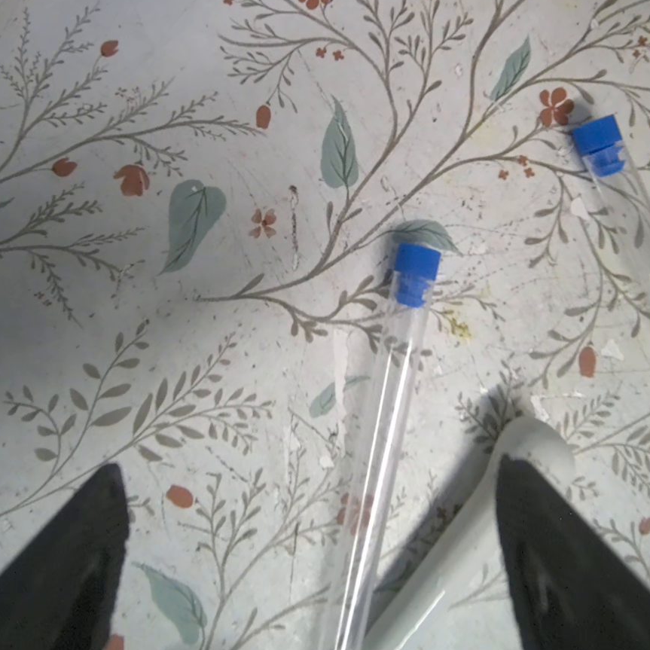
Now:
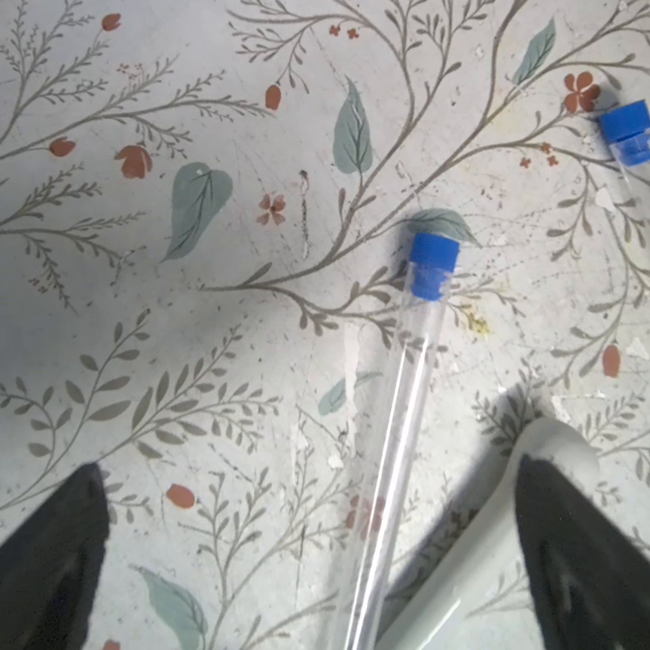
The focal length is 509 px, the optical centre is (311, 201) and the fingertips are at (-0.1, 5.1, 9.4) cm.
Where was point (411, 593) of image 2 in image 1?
[399, 585]
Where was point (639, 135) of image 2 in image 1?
[609, 147]
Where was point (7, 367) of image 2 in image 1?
[14, 376]
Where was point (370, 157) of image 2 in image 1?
[356, 171]
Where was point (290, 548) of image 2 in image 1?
[283, 544]
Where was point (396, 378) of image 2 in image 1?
[382, 381]
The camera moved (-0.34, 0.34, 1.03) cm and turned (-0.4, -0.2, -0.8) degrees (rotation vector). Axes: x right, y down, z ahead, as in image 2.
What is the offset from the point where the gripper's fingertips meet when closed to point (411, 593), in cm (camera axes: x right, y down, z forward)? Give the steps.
In image 1: (399, 585)
Lens distortion: small
Corrected for the turn = (399, 585) rotated by (0.4, 0.2, 0.8) degrees = (395, 581)
Disparity in x = 395 − 411 = -16 px
Pixels from centre = 395 − 311 = 84 px
Depth = (focal length × move right − pixels from centre × move ahead) ÷ disparity = (509 × (-0.34) − 84 × 1.03) ÷ (-16) = (-173.06 − 86.52) ÷ (-16) = -259.58 ÷ (-16) = 16.2 cm
Right of the camera ≈ 3.2 cm
Down from the camera ≈ 11.7 cm
From the fingertips = (right, down, depth) − fingertips = (3.2, 11.7, 16.2) − (-0.1, 5.1, 9.4) = (3.3, 6.6, 6.8) cm
Between the fingers? no
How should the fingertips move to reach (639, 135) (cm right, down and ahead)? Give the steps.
In image 1: (609, 147)
Lens distortion: small
Corrected for the turn = (609, 147) rotated by (0.4, 0.2, 0.8) degrees = (612, 147)
Disparity in x = 612 − 639 = -27 px
Pixels from centre = 612 − 311 = 301 px
Depth = (focal length × move right − pixels from centre × move ahead) ÷ disparity = (509 × (-0.34) − 301 × 1.03) ÷ (-27) = (-173.06 − 310.03) ÷ (-27) = -483.09 ÷ (-27) = 17.9 cm
Right of the camera = (x − centre x) × depth ÷ focal length = (639 − 311) × 17.9 ÷ 509 = 11.5 cm
Down from the camera = (y − centre y) × depth ÷ focal length = (135 − 201) × 17.9 ÷ 509 = -2.3 cm
From the fingertips = (right, down, depth) − fingertips = (11.5, -2.3, 17.9) − (-0.1, 5.1, 9.4) = (11.6, -7.4, 8.5) cm
Between the fingers? no
